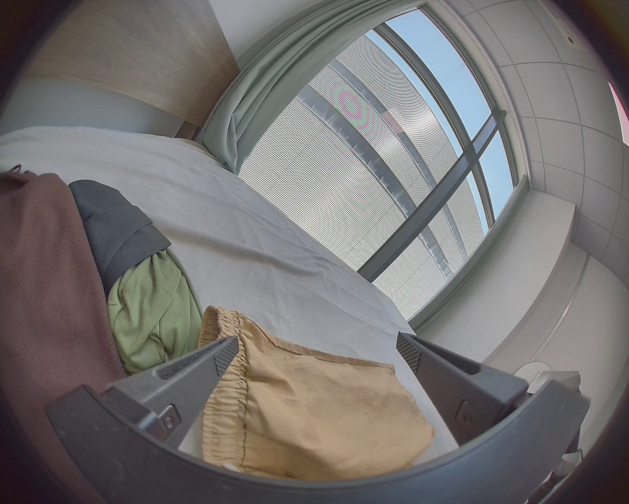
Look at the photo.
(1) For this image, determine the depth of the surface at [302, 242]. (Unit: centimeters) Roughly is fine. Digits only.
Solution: 79
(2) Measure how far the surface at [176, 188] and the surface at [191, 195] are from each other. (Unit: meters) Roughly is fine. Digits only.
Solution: 0.04
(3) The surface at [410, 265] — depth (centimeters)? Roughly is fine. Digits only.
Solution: 144
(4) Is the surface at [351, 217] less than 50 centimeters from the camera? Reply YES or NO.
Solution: NO
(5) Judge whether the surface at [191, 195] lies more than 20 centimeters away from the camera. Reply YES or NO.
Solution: YES
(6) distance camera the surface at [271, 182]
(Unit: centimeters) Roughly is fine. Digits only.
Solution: 99
